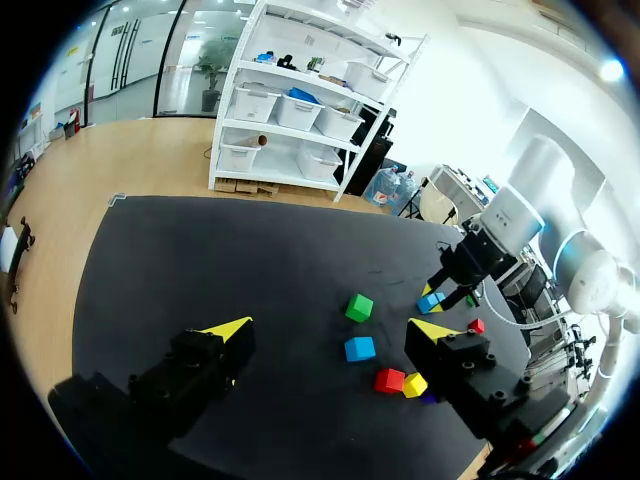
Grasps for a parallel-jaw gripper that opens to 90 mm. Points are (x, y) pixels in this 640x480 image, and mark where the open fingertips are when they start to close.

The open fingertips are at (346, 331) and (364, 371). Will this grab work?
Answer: Yes

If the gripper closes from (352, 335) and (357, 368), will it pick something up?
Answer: Yes

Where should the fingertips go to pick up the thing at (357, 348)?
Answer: [[342, 337], [369, 365]]

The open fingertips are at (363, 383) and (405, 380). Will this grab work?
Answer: No

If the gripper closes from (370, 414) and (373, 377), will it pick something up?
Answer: No

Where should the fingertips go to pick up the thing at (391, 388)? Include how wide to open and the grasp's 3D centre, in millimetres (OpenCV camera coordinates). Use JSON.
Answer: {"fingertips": [[381, 402], [389, 364]], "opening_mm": 65, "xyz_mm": [83, 203, 253]}

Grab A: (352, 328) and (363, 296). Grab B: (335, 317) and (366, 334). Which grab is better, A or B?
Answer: A

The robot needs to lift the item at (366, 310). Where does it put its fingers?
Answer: [[340, 302], [370, 318]]

